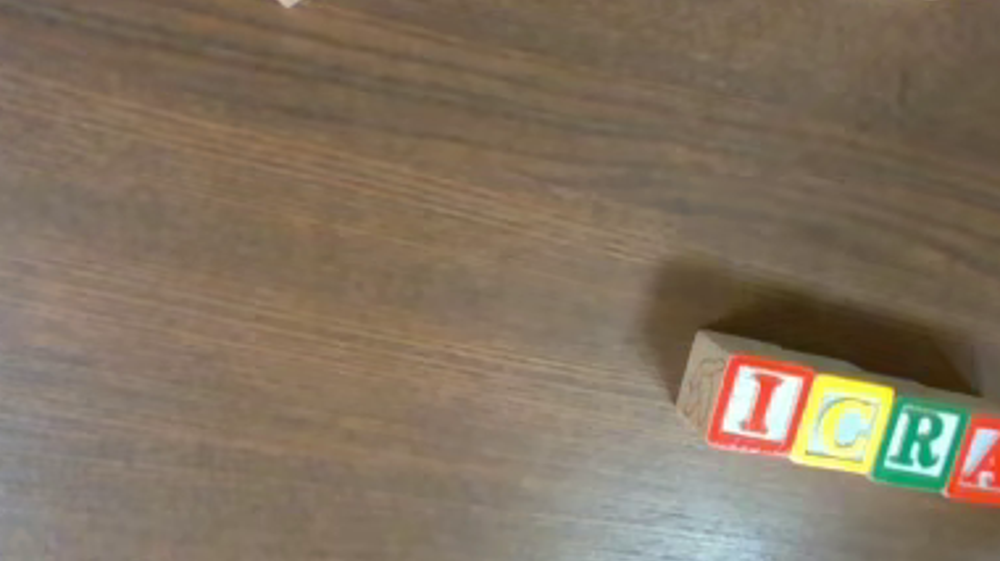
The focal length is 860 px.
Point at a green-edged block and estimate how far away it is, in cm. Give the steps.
Pixel: (927, 422)
Edge pixels: (907, 485), (936, 400)
Apparent size = sqrt((936 - 907)**2 + (485 - 400)**2) = 90 px
True size ~ 3.0 cm
Distance from the camera = focal length * true size / apparent size = 860 * 3.0 / 90 = 28.7 cm
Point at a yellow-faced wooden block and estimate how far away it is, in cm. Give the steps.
Pixel: (846, 414)
Edge pixels: (832, 466), (854, 379)
Apparent size = sqrt((854 - 832)**2 + (466 - 379)**2) = 90 px
True size ~ 3.0 cm
Distance from the camera = focal length * true size / apparent size = 860 * 3.0 / 90 = 28.7 cm
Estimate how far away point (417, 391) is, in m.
0.27
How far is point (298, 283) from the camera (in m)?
0.26
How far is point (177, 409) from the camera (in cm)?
25.7
